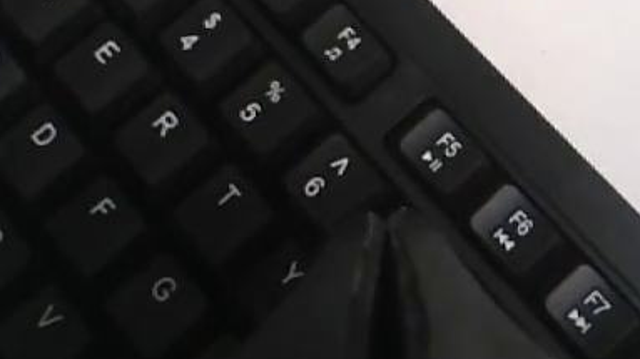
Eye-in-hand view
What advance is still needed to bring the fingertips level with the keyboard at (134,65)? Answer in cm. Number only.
5.3

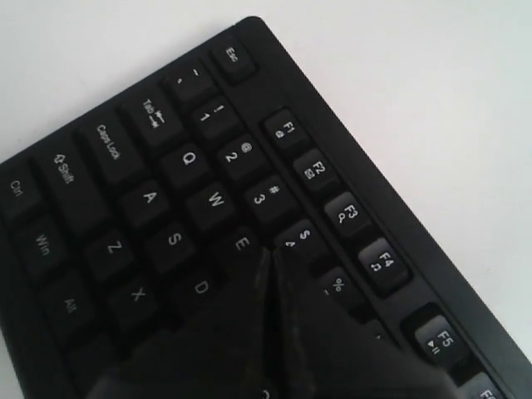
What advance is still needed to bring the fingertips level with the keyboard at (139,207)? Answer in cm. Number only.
3.5

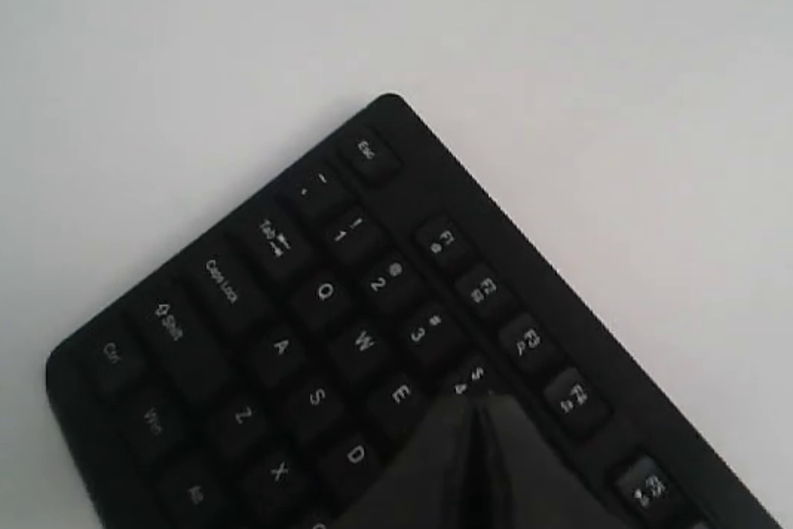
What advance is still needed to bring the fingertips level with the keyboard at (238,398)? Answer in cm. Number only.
8.2

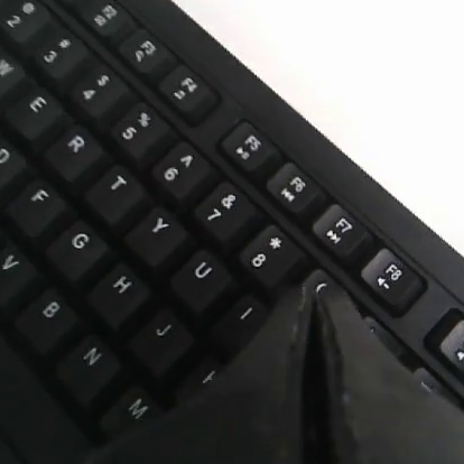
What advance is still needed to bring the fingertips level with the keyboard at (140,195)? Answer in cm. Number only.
5.7

